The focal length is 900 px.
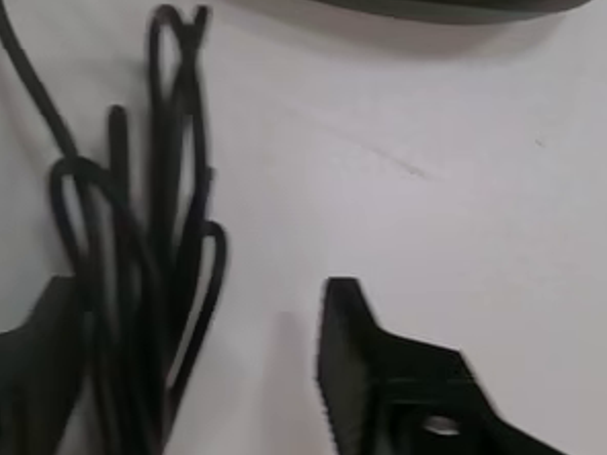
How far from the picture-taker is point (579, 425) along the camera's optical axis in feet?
0.717

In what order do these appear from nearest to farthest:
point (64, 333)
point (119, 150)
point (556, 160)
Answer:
point (64, 333), point (119, 150), point (556, 160)

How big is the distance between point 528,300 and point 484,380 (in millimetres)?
23

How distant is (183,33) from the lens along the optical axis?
186mm

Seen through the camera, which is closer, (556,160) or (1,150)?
(1,150)

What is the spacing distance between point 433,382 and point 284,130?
8.0 centimetres

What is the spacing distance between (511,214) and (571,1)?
50 millimetres

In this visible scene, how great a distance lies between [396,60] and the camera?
8.36 inches

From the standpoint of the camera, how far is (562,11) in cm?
22.3

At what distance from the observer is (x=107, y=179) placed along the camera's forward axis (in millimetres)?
170

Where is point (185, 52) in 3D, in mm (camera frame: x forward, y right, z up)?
(185, -25, 36)

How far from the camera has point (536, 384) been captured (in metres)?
0.215

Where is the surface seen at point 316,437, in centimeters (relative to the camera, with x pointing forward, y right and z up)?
(19.1, 0.2, -4.5)

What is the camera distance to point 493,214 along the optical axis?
0.218 m

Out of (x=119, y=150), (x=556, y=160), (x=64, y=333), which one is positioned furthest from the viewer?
(x=556, y=160)

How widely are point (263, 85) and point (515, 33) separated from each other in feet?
0.224

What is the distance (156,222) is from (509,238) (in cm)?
8.8

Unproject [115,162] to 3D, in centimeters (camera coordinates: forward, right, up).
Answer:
(17.5, -3.7, 1.3)

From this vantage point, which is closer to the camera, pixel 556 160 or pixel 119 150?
pixel 119 150

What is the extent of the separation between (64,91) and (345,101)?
63mm

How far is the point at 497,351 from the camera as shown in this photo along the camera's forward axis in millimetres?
212

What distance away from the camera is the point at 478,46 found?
223 mm
